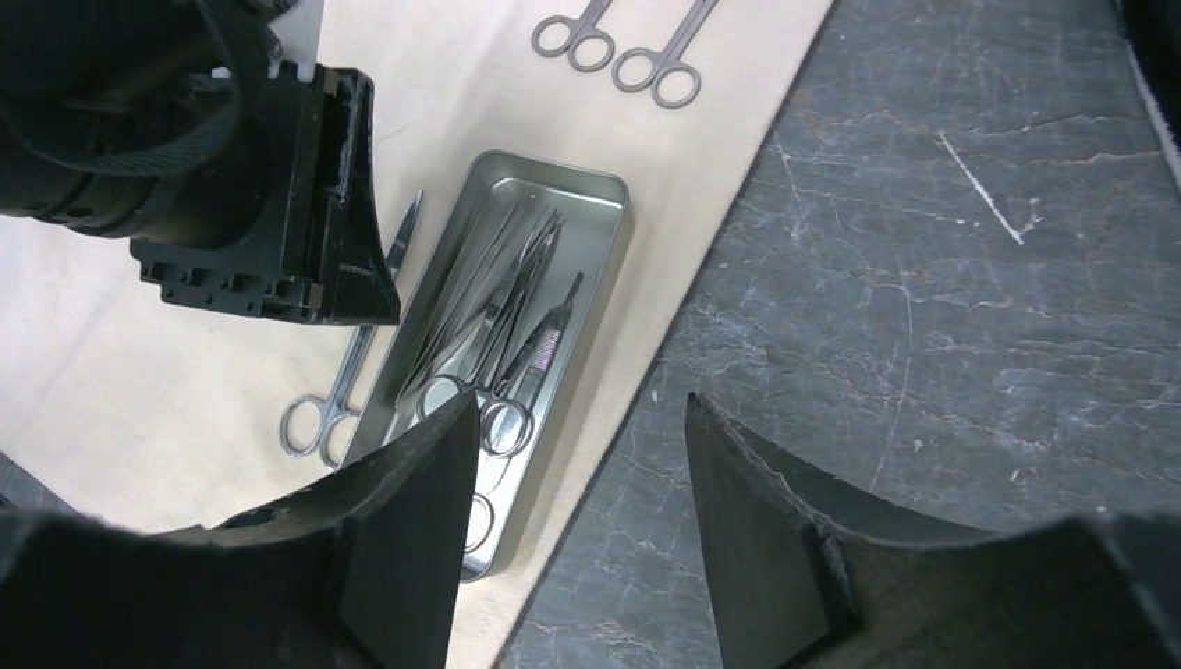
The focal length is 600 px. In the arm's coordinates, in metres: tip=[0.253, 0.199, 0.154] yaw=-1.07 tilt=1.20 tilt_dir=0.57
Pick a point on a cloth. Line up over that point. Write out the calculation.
Cloth: at (149, 386)
Going straight down, the gripper lands at: (639, 463)
Error right in the image ≈ -0.280 m
Error up in the image ≈ 0.048 m
Image right, in the arm's axes = (cos(yaw), sin(yaw)) = (cos(-1.07), sin(-1.07)) = (0.480, -0.877)
Image up, in the arm's axes = (-sin(yaw), cos(yaw)) = (0.877, 0.480)
Move = error right × image right + error up × image up = -0.280 × (0.480, -0.877) + 0.048 × (0.877, 0.480) = (-0.092, 0.269) m
New position = tip + move = (0.253, 0.199) + (-0.092, 0.269) = (0.161, 0.468) m
Length of the move = √((-0.092)² + 0.269²) = 0.284 m
Lined up before moving (within 0.02 m)? 0.284 ≥ 0.02, so no
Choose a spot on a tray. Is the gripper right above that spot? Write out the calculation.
Tray: at (510, 177)
Going straight down, the gripper lands at: (639, 463)
Error right in the image ≈ -0.066 m
Error up in the image ≈ 0.158 m
Image right, in the arm's axes = (cos(yaw), sin(yaw)) = (cos(-1.07), sin(-1.07)) = (0.480, -0.877)
Image up, in the arm's axes = (-sin(yaw), cos(yaw)) = (0.877, 0.480)
Move = error right × image right + error up × image up = -0.066 × (0.480, -0.877) + 0.158 × (0.877, 0.480) = (0.107, 0.134) m
New position = tip + move = (0.253, 0.199) + (0.107, 0.134) = (0.360, 0.333) m
Length of the move = √(0.107² + 0.134²) = 0.171 m
Lined up (within 0.02 m)? 0.171 ≥ 0.02, so no
